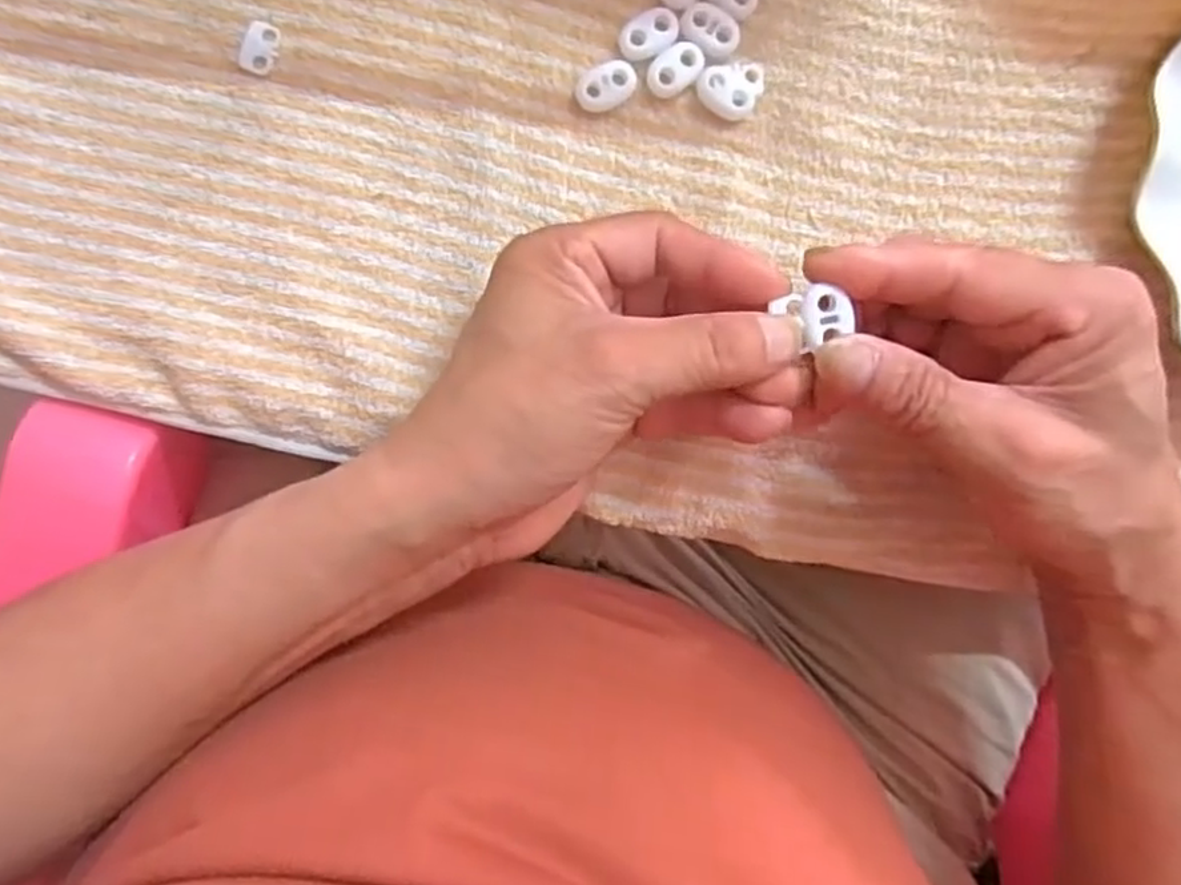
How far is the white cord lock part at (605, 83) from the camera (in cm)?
30.8
